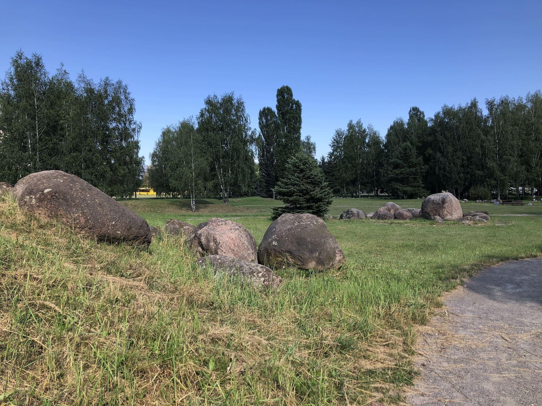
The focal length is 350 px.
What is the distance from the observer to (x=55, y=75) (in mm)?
30578

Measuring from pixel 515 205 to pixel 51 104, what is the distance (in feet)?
145

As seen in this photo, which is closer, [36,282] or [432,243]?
[36,282]

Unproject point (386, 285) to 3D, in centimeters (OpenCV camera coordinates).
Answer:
(214, 153, 647)

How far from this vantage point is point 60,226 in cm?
591

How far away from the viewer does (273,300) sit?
17.1 feet

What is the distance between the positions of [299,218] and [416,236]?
25.3 ft

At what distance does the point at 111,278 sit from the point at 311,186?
15635 mm

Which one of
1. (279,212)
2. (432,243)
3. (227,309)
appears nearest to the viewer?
(227,309)

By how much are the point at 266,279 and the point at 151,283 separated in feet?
6.62

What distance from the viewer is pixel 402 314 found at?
5.21 m

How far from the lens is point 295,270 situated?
25.2 ft

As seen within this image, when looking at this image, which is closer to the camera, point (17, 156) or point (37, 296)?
point (37, 296)

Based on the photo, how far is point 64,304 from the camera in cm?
369

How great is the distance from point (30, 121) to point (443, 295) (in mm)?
31174

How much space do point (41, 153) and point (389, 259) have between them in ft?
95.1

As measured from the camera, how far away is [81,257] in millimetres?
4988

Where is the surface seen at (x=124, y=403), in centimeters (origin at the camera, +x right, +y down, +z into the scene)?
(-118, 161, 280)

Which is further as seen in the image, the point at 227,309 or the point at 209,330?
the point at 227,309

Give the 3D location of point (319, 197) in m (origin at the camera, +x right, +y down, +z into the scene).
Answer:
(2.70, -0.31, 19.52)

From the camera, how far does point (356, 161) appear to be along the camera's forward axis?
67.3m

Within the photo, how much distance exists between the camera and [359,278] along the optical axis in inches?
280

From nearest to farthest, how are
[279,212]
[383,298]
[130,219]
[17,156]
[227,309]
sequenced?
[227,309], [383,298], [130,219], [279,212], [17,156]
